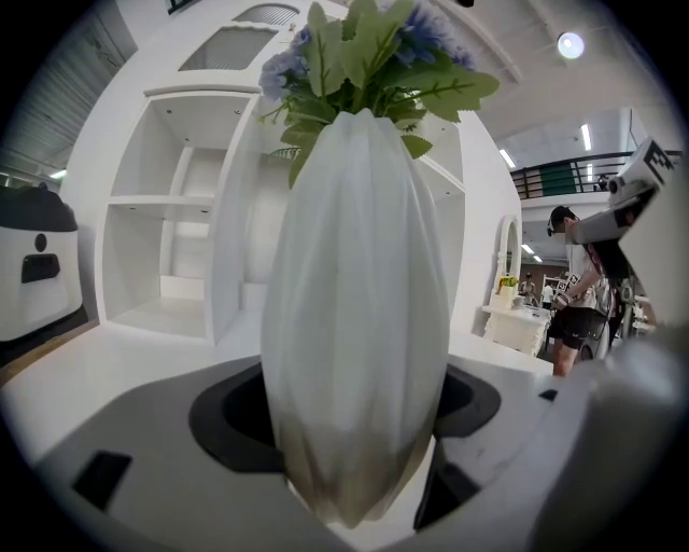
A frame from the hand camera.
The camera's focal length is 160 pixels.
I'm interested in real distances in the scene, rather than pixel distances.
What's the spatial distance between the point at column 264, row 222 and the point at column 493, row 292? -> 152.8 cm.
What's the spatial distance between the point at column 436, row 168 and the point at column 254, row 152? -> 54.0 cm.
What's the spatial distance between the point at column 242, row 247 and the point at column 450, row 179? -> 72.6 cm.
